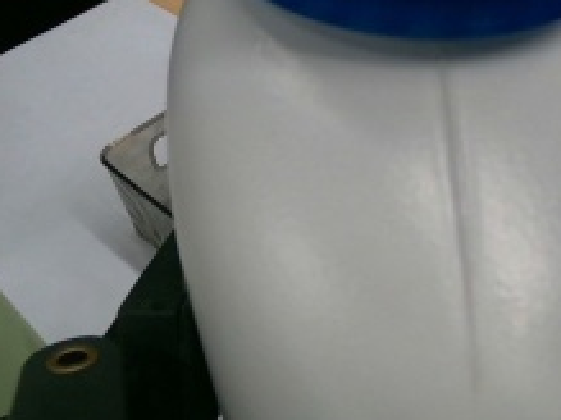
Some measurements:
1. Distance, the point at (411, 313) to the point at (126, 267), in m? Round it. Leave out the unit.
0.35
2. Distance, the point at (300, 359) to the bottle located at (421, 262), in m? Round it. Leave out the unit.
0.02
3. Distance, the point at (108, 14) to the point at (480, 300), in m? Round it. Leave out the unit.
0.61
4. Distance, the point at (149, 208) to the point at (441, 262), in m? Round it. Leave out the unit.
0.30
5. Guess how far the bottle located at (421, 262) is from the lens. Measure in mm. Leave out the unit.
62
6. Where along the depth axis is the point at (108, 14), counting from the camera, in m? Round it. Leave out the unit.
0.59
